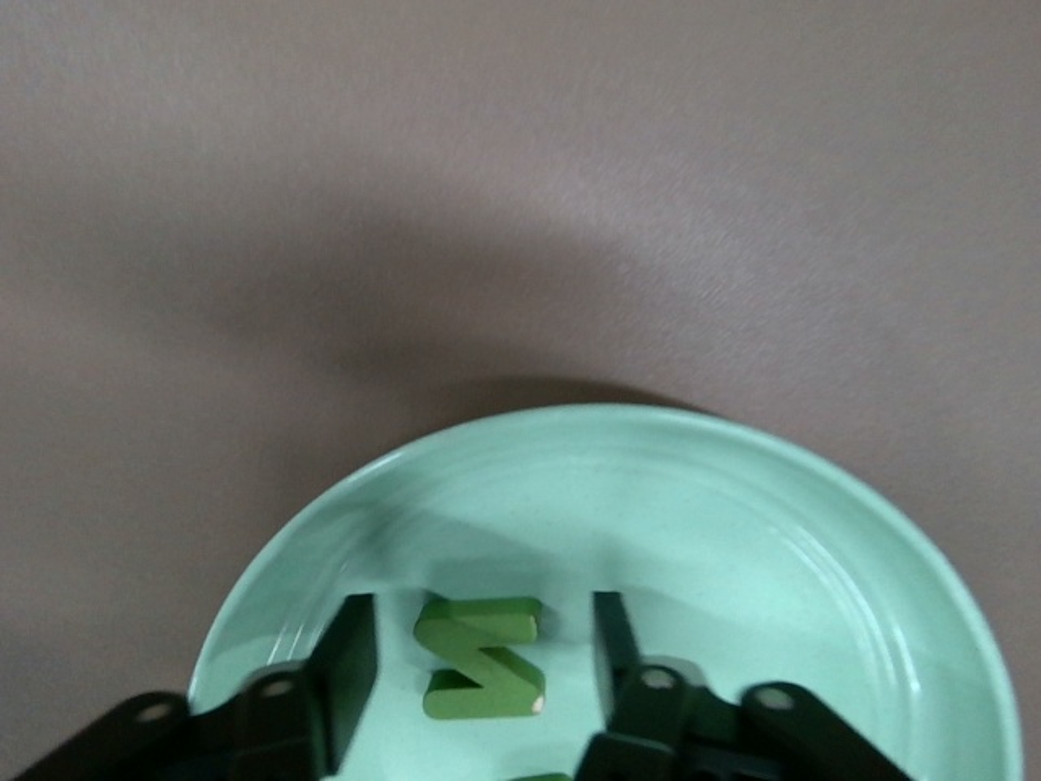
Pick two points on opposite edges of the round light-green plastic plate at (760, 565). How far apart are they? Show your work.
Physical size: about 16.3 cm
Edges: (231, 593), (966, 593)
Apparent size = 966 - 231 = 735 px
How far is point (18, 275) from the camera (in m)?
0.154
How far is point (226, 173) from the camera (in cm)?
14.9
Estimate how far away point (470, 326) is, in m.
0.155
